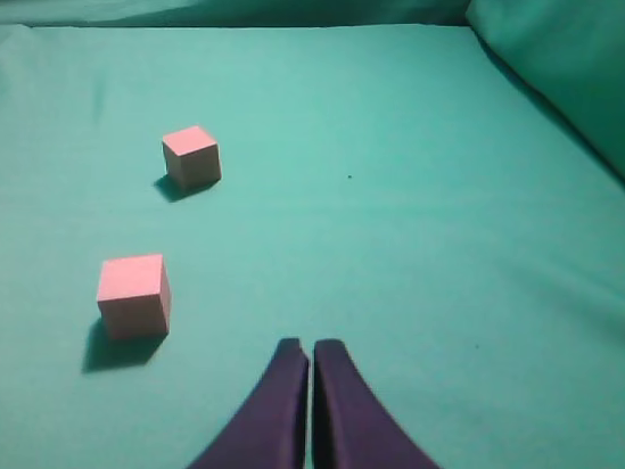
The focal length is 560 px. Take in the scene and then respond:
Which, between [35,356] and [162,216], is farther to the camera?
[162,216]

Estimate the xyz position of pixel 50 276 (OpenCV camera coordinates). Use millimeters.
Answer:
(-148, 23, 318)

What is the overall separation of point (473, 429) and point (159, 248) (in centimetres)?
19.9

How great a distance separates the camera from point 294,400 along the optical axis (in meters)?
0.09

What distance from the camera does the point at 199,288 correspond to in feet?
1.02

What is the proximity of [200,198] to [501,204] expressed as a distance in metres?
0.20

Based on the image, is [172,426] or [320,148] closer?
[172,426]

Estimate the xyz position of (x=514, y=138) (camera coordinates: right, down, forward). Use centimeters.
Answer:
(15.6, -7.5, 43.3)

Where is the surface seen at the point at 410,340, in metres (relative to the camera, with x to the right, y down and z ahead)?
(0.050, 0.054, 0.286)

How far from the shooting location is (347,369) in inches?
3.96

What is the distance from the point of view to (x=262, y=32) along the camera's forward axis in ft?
1.96

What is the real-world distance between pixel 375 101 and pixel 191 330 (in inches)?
10.94

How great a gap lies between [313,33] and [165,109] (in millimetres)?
210

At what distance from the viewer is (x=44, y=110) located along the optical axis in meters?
0.47

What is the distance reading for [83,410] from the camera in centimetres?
25.3

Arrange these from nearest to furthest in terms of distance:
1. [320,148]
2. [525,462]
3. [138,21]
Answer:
[525,462] → [320,148] → [138,21]

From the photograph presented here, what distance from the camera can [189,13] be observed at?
61.3cm

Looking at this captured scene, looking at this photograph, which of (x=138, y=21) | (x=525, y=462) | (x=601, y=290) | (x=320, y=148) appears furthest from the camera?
(x=138, y=21)

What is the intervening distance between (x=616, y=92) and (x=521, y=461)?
0.892 ft

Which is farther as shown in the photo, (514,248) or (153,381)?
(514,248)

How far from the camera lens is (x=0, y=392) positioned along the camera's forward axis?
10.24 inches

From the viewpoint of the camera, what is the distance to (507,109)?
0.47 meters

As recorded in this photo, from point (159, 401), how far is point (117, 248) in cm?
11.4
